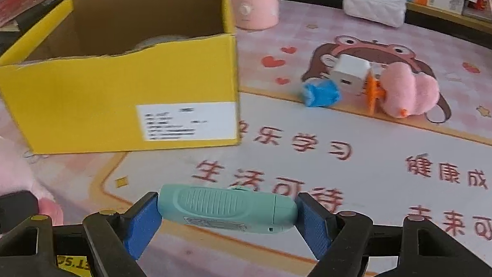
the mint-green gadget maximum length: 57 millimetres.
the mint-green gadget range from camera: 120 millimetres.
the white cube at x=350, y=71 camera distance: 356 millimetres.
